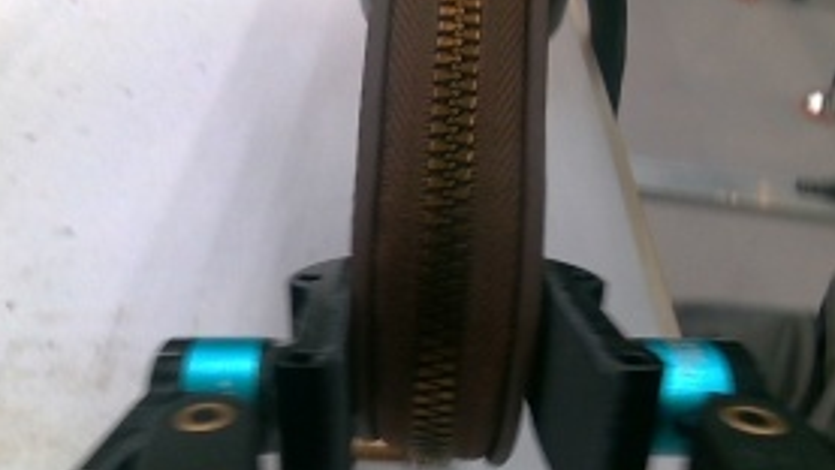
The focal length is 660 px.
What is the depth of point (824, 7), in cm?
173.8
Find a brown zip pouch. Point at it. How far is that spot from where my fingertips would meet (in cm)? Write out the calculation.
Where the fingertips would meet: pixel (441, 318), depth: about 11.2 cm
Brown zip pouch: pixel (447, 224), depth: about 8.4 cm
Forward = object depth - fingertip depth = 8.4 - 11.2 = -2.8 cm
Right of the fingertips: about -0.2 cm
Down from the fingertips: about -1.2 cm
Distance = sqrt(forward^2 + right^2 + down^2) = sqrt((-2.8)^2 + (-0.2)^2 + (-1.2)^2) = 3.1 cm
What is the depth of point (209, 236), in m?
0.218
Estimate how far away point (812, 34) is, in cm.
164.1
